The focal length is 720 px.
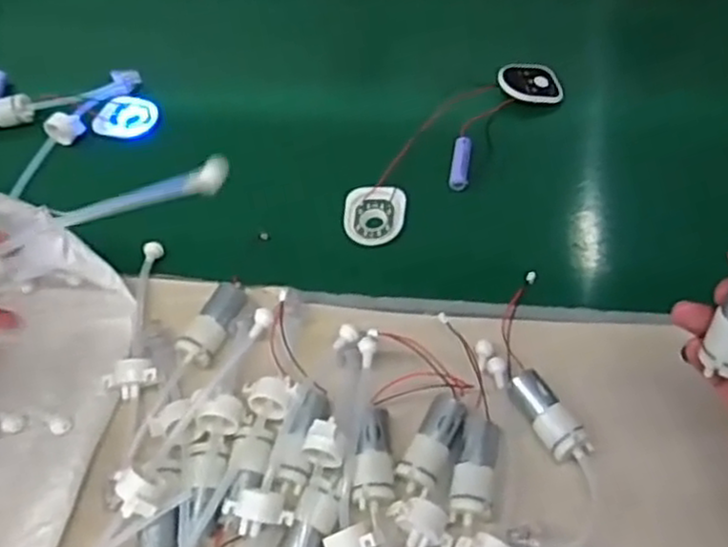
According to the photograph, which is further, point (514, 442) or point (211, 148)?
point (211, 148)

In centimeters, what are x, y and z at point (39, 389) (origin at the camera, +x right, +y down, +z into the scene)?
(-23.5, 8.3, 55.3)

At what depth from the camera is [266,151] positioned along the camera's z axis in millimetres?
683

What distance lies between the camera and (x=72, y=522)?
48.1cm

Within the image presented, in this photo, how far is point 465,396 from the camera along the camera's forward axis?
47.6 cm

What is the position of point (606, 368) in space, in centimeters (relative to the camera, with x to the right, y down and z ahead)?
(16.1, 6.3, 47.2)

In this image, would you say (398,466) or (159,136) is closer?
(398,466)

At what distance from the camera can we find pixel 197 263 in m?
0.684

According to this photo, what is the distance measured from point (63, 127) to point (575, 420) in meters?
0.528

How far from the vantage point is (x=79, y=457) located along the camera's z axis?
0.493 meters

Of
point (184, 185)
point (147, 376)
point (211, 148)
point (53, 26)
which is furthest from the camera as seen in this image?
point (53, 26)

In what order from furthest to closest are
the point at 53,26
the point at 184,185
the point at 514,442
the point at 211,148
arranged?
the point at 53,26 → the point at 211,148 → the point at 514,442 → the point at 184,185

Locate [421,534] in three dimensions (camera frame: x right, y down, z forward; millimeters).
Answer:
(34, 153, 433)

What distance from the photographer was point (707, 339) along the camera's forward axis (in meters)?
0.349

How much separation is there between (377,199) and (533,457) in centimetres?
24.8

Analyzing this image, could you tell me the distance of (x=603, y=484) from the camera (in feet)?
1.445

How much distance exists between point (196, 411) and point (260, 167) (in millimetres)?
281

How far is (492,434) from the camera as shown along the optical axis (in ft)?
1.520

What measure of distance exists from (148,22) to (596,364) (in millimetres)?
747

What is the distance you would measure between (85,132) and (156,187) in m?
0.322

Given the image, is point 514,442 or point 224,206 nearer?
point 514,442

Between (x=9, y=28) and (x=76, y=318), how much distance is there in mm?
629

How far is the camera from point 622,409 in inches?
18.24
